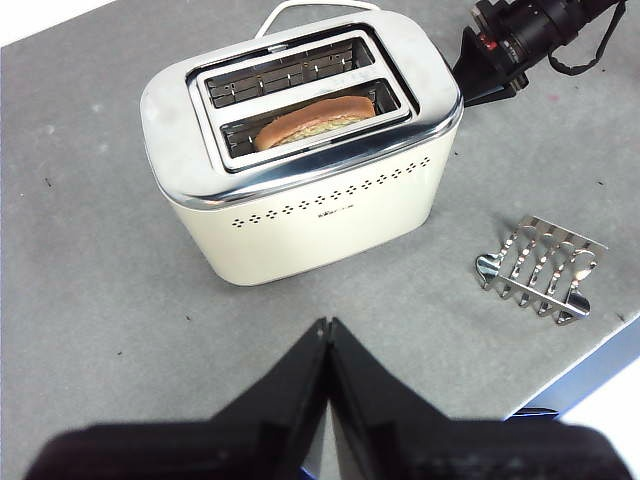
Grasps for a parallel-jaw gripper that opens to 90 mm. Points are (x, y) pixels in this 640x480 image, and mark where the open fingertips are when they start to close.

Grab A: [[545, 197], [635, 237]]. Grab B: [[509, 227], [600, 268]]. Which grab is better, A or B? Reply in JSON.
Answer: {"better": "B", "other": "misses"}

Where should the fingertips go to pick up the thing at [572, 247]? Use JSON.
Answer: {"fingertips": [[508, 230], [602, 263]]}

